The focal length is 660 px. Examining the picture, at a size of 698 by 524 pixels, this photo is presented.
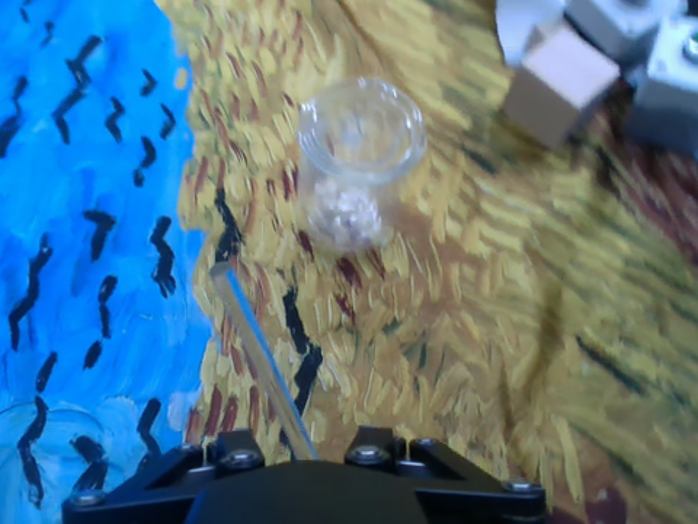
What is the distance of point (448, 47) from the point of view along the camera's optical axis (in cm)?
61.8

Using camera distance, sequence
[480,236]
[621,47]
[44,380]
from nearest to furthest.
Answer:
1. [44,380]
2. [480,236]
3. [621,47]

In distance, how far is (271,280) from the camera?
49.4 cm

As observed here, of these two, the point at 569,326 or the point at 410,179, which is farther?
the point at 410,179

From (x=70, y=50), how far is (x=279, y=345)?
329 millimetres

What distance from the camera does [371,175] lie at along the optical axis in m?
0.414

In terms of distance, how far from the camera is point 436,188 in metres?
0.547

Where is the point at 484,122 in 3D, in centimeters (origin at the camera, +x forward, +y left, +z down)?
(58.3, -11.9, -12.2)

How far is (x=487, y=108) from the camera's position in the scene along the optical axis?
0.591 m

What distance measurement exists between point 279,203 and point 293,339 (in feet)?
0.384

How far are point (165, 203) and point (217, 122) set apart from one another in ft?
0.290

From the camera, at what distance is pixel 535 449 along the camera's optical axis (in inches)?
18.06

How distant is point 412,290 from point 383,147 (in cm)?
12.2

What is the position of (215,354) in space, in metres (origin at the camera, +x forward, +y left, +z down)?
(0.463, 0.095, 0.066)

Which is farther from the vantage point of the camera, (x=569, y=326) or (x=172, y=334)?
(x=569, y=326)

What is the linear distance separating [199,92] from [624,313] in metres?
0.390

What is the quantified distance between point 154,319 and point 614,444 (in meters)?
0.334

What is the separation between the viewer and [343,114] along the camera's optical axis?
17.59 inches

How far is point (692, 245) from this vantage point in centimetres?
54.8

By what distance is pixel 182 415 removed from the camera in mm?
441

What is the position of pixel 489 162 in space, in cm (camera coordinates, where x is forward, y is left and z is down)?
(56.5, -11.9, -8.5)

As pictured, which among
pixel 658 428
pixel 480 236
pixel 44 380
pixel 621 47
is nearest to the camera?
pixel 44 380

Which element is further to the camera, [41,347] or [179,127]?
[179,127]
